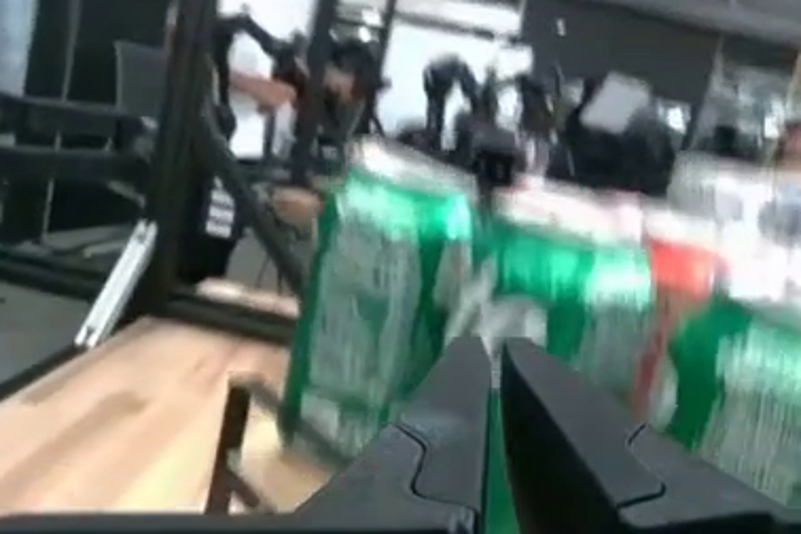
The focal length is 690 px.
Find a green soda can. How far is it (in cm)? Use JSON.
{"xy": [397, 217], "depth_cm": 25.5}
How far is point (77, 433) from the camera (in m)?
0.494
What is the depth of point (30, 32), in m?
3.146
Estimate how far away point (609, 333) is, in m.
0.218
